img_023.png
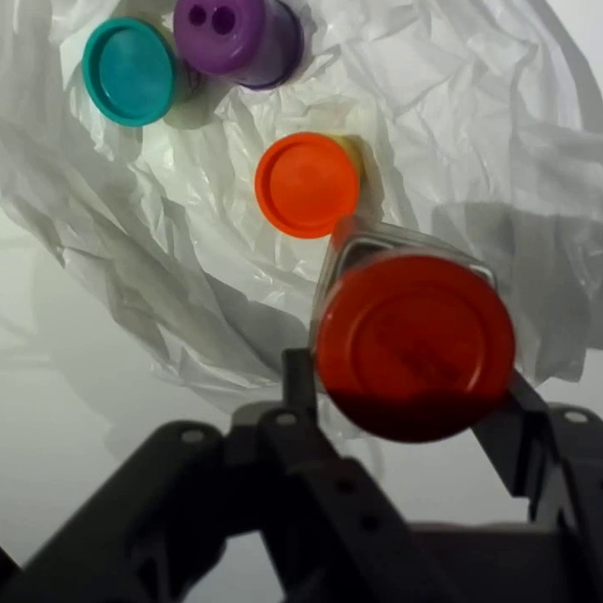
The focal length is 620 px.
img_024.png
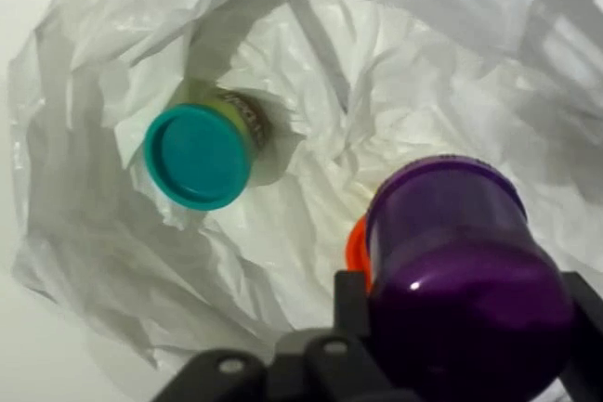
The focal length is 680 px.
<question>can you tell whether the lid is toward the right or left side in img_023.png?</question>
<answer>right</answer>
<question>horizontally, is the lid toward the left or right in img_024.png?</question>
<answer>left</answer>
